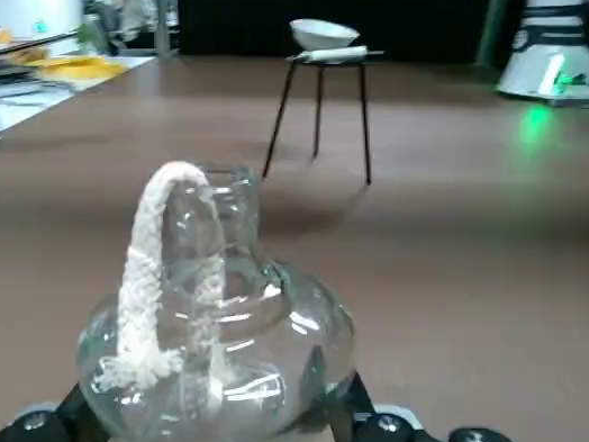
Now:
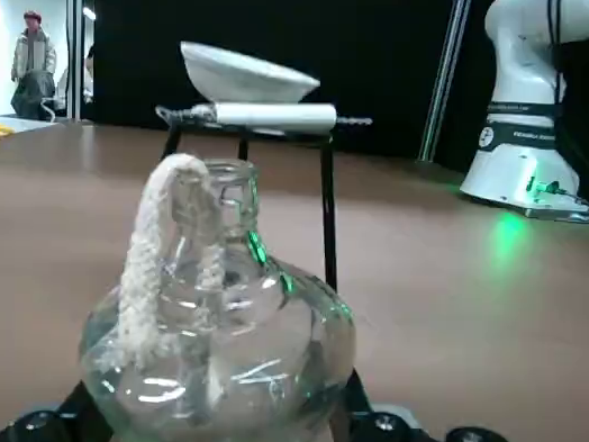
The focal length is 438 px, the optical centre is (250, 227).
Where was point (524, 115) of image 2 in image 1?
[553, 17]
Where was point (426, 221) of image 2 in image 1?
[456, 113]
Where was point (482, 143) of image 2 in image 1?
[516, 45]
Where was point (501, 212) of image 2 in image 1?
[530, 104]
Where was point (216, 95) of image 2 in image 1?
[310, 47]
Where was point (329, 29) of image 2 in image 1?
out of view
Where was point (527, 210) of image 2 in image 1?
[552, 101]
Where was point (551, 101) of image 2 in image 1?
[579, 2]
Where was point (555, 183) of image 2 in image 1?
[581, 76]
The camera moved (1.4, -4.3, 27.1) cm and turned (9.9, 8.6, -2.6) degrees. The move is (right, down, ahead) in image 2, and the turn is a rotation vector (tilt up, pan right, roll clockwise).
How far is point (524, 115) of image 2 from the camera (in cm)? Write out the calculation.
Match in image 1: (553, 17)
Lens distortion: small
Corrected for the turn = (553, 17) rotated by (-9.9, -8.6, 2.6) degrees = (457, 127)
Shift in x = 457 - 524 = -67 px
Pixels from centre = 457 - 250 = 207 px
Depth = (focal length * move right - pixels from centre * move ahead) / shift = (438 * 1.4 - 207 * 27.1) / (-67) = (613.2 - 5609.7) / (-67) = -4996.5 / (-67) = 74.6 cm
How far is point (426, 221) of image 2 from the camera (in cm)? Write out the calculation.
Match in image 1: (456, 113)
Lens distortion: small
Corrected for the turn = (456, 113) rotated by (-9.9, -8.6, 2.6) degrees = (379, 202)
Shift in x = 379 - 426 = -47 px
Pixels from centre = 379 - 250 = 129 px
Depth = (focal length * move right - pixels from centre * move ahead) / shift = (438 * 1.4 - 129 * 27.1) / (-47) = (613.2 - 3495.9) / (-47) = -2882.7 / (-47) = 61.3 cm
